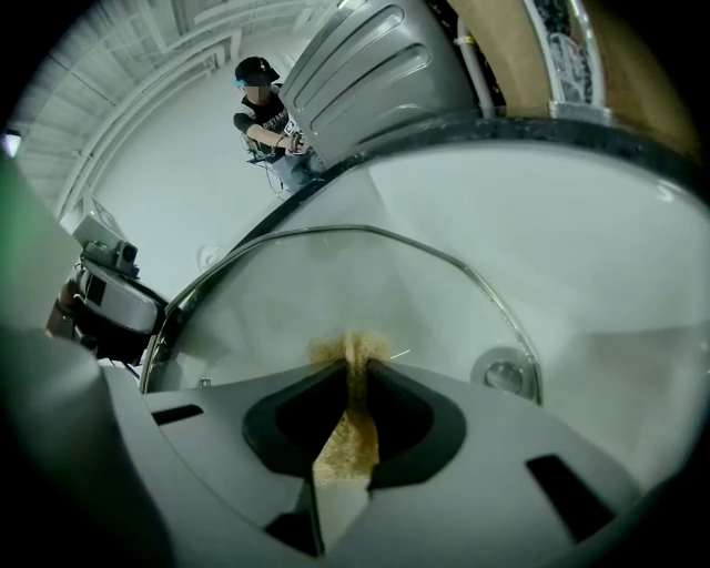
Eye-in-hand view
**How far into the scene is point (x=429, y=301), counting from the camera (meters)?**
The depth is 0.166 m.

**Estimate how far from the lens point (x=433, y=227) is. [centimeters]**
I'd estimate 17.0 cm.

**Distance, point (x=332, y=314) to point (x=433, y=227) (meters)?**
roughly 0.144 m

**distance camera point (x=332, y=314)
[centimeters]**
Point (x=332, y=314) sits about 17.5 cm away.

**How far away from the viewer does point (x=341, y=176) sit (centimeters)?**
I'd estimate 18.8 cm.

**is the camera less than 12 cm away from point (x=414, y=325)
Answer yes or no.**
No.

